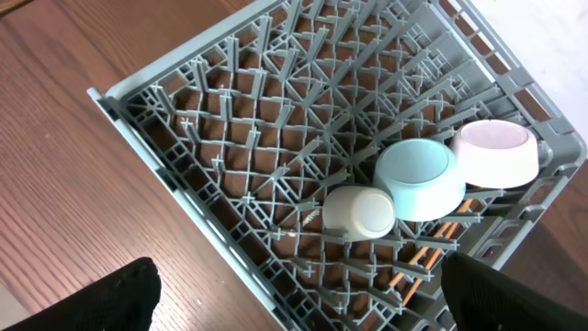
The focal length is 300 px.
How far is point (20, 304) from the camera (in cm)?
35.1
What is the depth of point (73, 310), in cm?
6.4
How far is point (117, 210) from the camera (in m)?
0.386
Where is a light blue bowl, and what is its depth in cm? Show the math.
Position in the image: (417, 175)
Edge pixels: (403, 140), (433, 219)
Size in pixels = sqrt((433 - 403)**2 + (219 - 140)**2) = 85 px
Physical size ~ 11.1 cm
Depth = focal length * physical size / size in pixels = 300 * 11.1 / 85 = 39.2 cm
